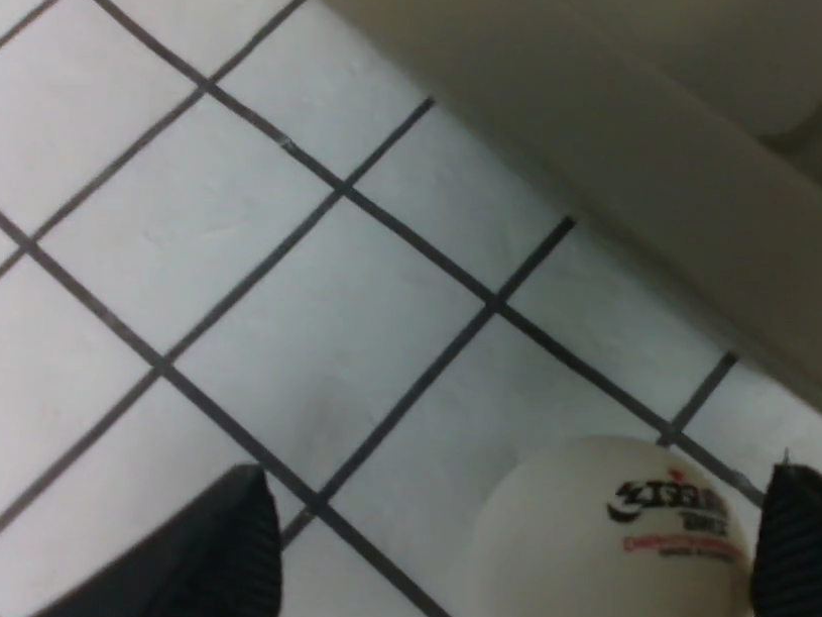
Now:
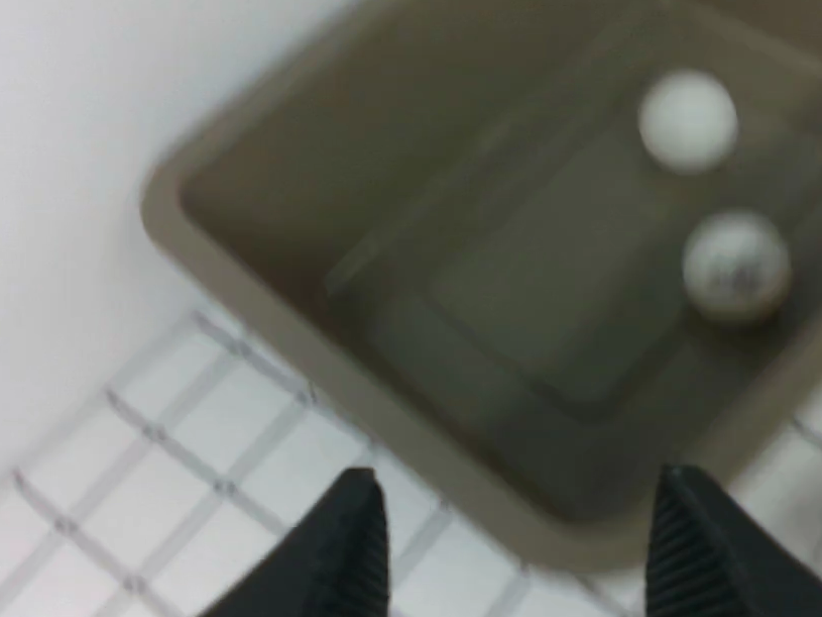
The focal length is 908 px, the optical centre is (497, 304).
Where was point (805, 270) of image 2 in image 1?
out of view
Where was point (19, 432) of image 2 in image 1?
out of view
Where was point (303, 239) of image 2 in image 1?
out of view
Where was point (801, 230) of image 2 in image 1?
out of view
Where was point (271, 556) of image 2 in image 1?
on the gripper
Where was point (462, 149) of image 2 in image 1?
out of view
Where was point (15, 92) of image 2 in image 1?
out of view
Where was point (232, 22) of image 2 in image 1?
out of view
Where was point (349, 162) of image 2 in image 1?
out of view
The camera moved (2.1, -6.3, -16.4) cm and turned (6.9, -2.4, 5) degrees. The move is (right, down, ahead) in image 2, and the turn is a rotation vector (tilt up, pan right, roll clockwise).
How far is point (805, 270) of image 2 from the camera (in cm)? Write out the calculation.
Same point in image 1: out of view, so can't triangulate
Depth by eye ≈ 37.5 cm
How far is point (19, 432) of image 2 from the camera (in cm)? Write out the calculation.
Same point in image 1: out of view, so can't triangulate
Depth by eye ≈ 35.5 cm
